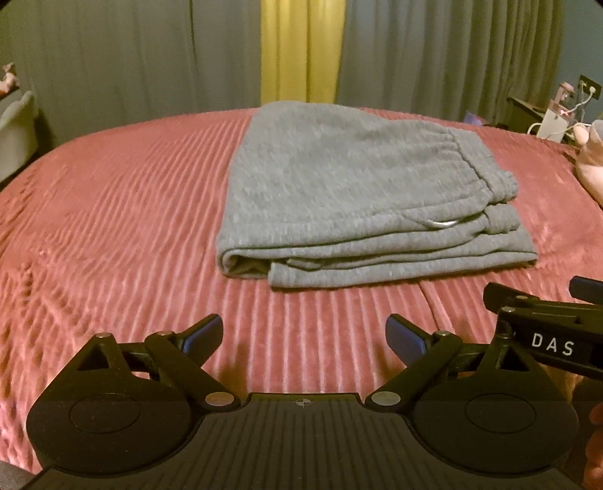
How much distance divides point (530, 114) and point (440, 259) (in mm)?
1479

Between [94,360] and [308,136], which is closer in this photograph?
[94,360]

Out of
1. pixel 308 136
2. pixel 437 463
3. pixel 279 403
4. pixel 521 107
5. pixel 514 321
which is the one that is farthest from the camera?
pixel 521 107

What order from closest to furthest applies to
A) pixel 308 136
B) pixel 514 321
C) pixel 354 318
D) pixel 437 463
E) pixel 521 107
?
pixel 437 463 → pixel 514 321 → pixel 354 318 → pixel 308 136 → pixel 521 107

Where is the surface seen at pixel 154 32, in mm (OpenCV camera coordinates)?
(-628, -904, 806)

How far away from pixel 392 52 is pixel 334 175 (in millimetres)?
1129

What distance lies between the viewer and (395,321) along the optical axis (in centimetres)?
12.3

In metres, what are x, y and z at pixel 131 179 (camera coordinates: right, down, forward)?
(-0.238, -0.095, 0.333)

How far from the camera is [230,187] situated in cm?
25.3

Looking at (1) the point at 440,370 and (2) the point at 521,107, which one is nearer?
(1) the point at 440,370

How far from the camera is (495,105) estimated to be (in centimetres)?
115.6

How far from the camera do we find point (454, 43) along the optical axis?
947mm

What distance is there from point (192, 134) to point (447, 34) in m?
1.280

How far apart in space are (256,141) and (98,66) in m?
1.279

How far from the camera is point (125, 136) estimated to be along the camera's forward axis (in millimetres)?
441

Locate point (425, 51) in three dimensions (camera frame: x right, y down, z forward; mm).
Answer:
(554, -904, 993)

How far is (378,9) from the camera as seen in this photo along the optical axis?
33.87 inches

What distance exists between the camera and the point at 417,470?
0.039 metres

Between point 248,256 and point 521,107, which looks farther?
point 521,107

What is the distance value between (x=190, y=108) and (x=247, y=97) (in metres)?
0.261

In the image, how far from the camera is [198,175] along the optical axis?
13.05 inches

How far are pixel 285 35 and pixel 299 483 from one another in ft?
4.130

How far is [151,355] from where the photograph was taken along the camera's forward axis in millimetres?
80
